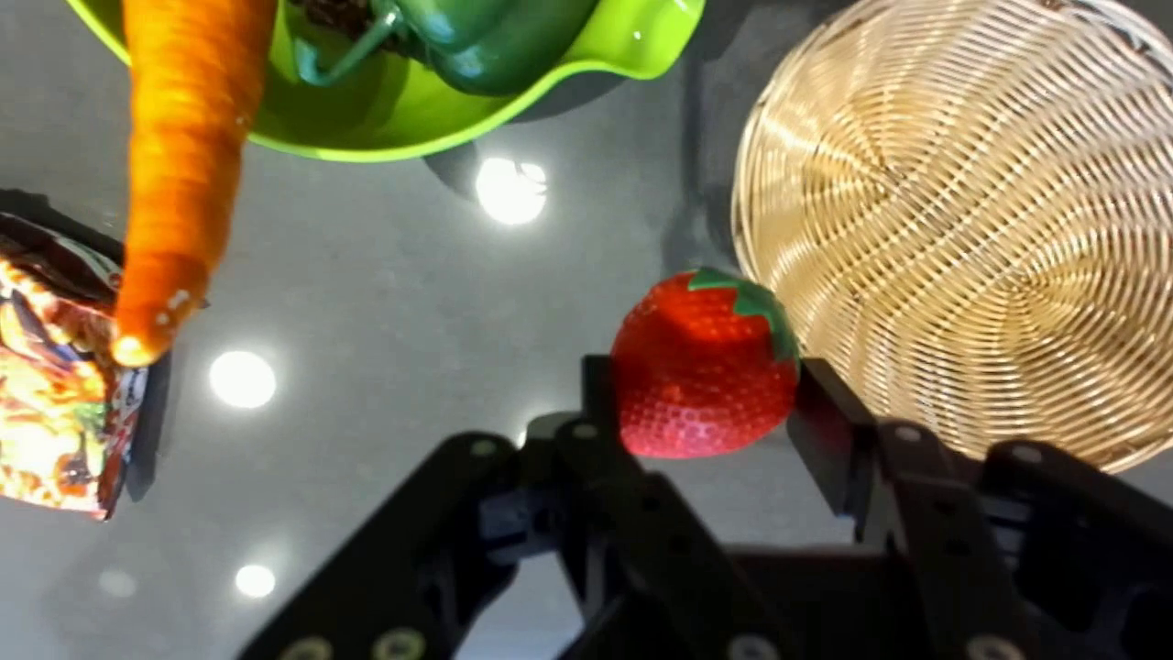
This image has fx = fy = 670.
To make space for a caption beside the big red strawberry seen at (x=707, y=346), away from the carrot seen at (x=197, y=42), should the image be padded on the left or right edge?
right

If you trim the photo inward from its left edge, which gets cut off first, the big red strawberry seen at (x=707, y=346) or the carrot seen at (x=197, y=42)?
the carrot

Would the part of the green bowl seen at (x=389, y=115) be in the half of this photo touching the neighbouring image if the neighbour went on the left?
yes

